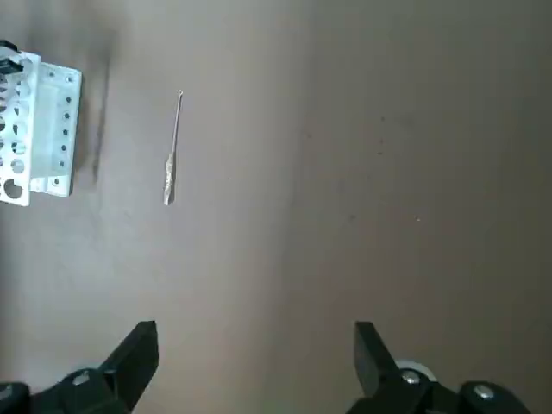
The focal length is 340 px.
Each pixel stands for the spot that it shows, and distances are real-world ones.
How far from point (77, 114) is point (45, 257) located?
0.911 ft

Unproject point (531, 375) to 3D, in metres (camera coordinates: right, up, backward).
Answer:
(0.467, -0.307, -0.609)

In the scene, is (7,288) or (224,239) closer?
(224,239)

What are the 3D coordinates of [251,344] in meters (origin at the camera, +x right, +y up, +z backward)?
(-0.049, -0.259, -0.632)

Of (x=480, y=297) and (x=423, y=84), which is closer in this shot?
(x=423, y=84)

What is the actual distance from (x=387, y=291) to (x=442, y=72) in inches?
14.88

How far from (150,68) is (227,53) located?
0.131 meters

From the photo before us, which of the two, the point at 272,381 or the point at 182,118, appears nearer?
the point at 182,118

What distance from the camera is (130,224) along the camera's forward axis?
0.604 meters

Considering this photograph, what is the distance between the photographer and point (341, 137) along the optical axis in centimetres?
55.4

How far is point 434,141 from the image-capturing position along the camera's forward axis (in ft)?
1.791

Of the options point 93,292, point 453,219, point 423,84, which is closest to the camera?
point 423,84

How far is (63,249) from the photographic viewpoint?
62.0 centimetres

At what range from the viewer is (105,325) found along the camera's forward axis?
644 millimetres

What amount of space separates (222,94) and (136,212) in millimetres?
258

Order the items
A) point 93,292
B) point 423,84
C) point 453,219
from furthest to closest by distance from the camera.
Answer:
point 93,292 > point 453,219 > point 423,84

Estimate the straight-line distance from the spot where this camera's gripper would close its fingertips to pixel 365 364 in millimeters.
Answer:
54

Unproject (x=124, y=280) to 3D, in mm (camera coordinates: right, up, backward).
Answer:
(-286, -136, -625)

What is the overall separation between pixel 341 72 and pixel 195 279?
0.438 metres

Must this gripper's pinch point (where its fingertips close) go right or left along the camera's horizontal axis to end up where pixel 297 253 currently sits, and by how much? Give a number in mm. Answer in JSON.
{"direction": "right", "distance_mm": 46}

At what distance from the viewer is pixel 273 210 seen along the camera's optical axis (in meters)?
0.583

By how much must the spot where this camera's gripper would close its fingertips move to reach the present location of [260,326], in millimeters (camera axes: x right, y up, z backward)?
(-22, -167, -469)

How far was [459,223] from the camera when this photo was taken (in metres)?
0.568

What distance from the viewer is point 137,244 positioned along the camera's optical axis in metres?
0.610

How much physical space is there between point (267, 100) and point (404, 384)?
0.513 meters

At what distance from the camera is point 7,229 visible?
61.9cm

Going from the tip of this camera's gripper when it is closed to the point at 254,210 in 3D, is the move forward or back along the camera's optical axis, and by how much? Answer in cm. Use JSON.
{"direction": "forward", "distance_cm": 43.0}
